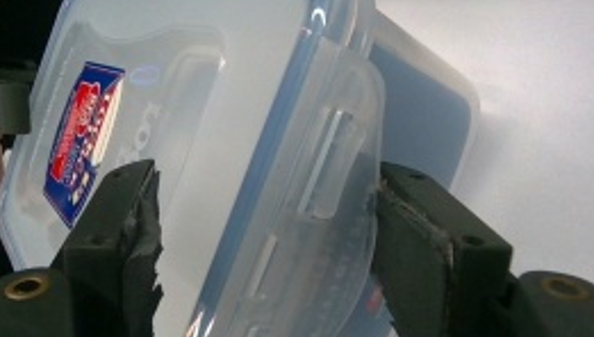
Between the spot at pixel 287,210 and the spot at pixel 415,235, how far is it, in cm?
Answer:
2.0 cm.
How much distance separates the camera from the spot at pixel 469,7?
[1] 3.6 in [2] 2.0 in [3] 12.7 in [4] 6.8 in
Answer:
[4] 6.8 in
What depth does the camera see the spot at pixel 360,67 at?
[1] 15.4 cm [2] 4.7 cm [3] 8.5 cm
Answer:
[3] 8.5 cm
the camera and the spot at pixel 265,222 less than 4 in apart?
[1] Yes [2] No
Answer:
[1] Yes
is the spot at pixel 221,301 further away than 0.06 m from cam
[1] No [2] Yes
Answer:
[2] Yes
